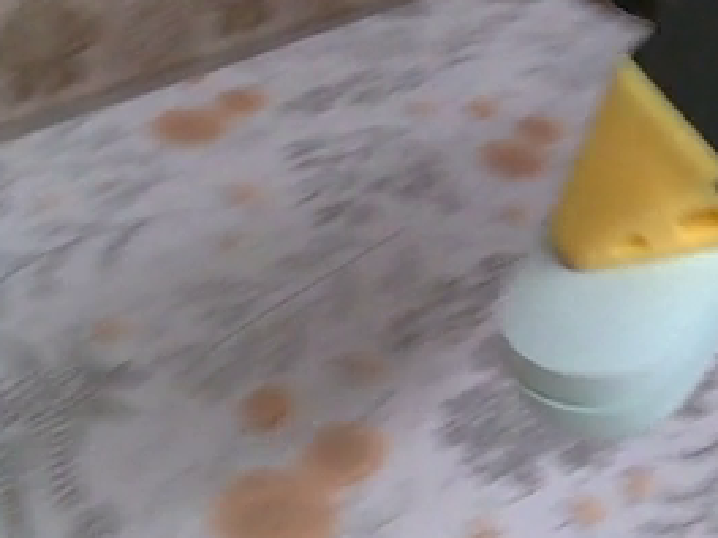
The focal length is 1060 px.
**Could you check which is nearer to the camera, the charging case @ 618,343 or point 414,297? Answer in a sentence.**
Comparing how far the charging case @ 618,343 and point 414,297 are from the camera, the nearer is the charging case @ 618,343.

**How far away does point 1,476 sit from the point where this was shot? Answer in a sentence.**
Point 1,476 sits 40.8 cm from the camera.

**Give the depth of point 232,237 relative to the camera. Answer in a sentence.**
By my estimate, point 232,237 is 52.9 cm from the camera.

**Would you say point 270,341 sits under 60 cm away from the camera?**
Yes

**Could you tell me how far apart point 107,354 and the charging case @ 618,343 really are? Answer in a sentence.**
Point 107,354 and the charging case @ 618,343 sit about 31.0 cm from each other.

